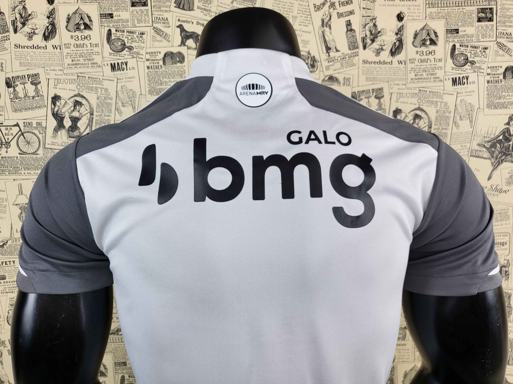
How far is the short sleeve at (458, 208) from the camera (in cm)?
49.8
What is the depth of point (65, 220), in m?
0.45
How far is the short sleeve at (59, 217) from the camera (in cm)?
50.5
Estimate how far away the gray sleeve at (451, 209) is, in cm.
49.8
